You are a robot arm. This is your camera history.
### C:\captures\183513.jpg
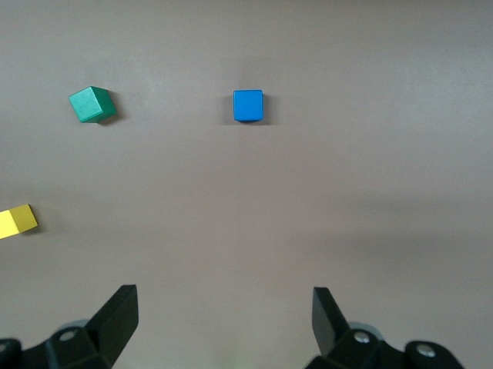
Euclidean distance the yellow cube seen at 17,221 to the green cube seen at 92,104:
0.291 m.
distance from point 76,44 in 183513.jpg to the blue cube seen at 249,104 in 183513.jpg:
0.351 m.
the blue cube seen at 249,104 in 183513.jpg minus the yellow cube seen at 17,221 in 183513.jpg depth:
-0.089 m.
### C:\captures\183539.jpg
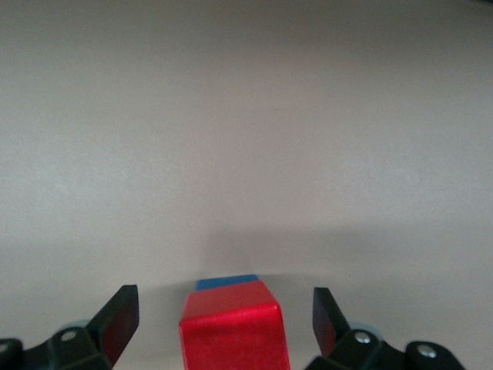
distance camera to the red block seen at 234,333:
0.144 m.
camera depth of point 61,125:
0.233 m.
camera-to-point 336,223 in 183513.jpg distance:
0.585 m.
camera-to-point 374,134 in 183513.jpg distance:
0.548 m.
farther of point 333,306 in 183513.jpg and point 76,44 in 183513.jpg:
Point 76,44 in 183513.jpg.
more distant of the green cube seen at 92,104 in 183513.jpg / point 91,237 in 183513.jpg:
Point 91,237 in 183513.jpg.
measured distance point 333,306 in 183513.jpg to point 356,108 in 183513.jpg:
0.485 m.
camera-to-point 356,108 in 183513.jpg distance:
0.541 m.
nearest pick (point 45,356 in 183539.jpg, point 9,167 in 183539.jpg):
Point 45,356 in 183539.jpg.
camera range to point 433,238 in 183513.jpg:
0.578 m.
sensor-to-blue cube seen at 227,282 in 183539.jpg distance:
0.223 m.
